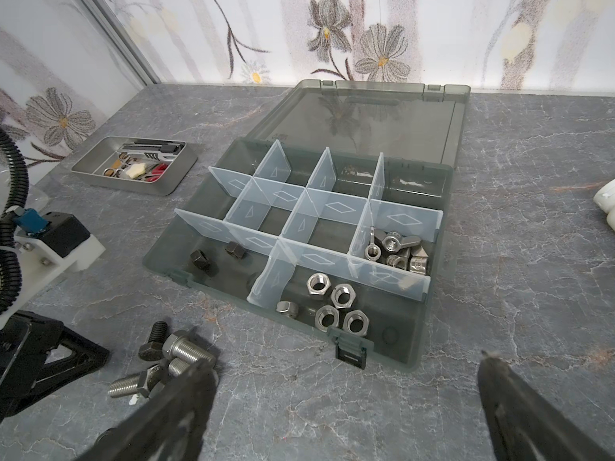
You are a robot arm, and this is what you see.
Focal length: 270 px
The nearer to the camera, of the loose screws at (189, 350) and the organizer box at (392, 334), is the organizer box.
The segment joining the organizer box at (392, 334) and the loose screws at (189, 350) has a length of 7.8 inches.
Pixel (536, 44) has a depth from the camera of 13.4 inches.
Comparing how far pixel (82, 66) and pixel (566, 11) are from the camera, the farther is pixel (82, 66).
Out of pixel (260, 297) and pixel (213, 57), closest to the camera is pixel (260, 297).
